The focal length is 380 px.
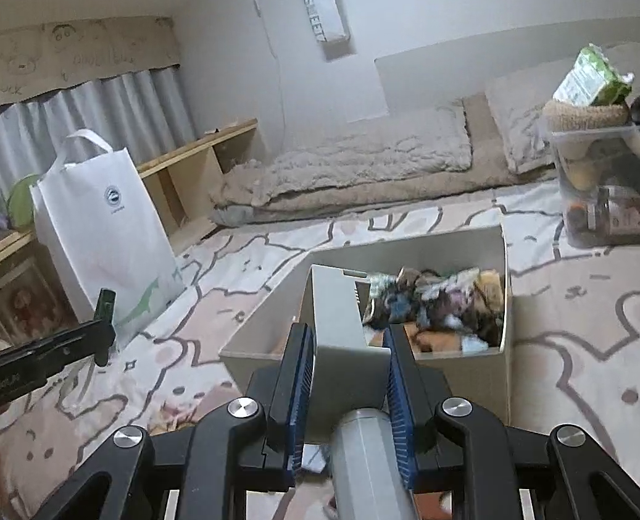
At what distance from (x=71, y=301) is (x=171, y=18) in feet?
4.750

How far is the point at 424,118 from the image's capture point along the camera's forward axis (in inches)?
43.88

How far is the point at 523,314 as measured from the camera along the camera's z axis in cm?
46.2

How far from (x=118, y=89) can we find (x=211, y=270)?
903 mm

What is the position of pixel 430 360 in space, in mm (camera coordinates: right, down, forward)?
(90, 84, 297)

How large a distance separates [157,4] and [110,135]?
619 millimetres

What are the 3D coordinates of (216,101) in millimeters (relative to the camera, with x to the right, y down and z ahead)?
(-478, -708, 1579)

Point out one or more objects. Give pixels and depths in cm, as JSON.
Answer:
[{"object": "white box", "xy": [500, 370], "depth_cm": 27.7}, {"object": "cylindrical handle", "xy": [376, 493], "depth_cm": 7.0}]

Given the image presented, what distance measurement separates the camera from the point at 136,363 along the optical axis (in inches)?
25.51

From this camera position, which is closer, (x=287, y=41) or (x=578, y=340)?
(x=578, y=340)

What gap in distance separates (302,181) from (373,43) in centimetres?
62.7

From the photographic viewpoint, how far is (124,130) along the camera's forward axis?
1.287 metres

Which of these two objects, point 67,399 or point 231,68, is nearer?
point 67,399

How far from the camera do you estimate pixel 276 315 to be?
0.522 metres

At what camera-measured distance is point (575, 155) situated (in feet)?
1.644

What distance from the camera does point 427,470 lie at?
0.064 meters

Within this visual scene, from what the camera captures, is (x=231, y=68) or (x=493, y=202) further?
(x=231, y=68)

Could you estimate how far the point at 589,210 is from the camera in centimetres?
51.5
